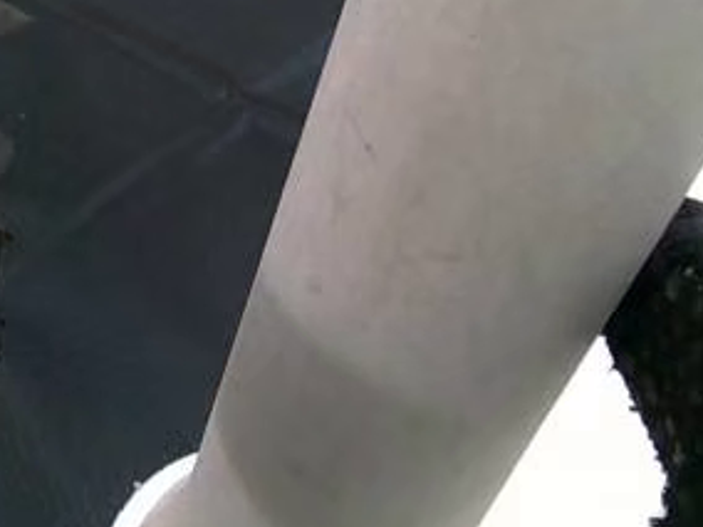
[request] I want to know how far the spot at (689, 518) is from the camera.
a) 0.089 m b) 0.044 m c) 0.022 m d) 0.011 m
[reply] a)
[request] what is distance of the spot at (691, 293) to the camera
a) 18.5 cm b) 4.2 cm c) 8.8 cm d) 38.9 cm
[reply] c)
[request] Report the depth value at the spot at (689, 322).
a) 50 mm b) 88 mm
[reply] b)
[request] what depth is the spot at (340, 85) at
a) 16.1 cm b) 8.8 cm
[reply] b)
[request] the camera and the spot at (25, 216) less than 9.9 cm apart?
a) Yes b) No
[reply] b)
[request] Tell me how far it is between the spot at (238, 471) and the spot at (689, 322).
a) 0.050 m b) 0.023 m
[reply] a)
